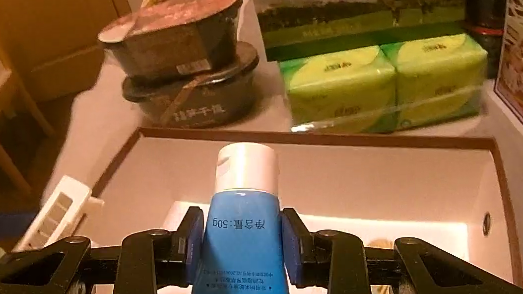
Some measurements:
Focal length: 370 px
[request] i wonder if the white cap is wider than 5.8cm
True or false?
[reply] False.
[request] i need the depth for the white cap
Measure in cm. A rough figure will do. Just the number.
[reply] 14
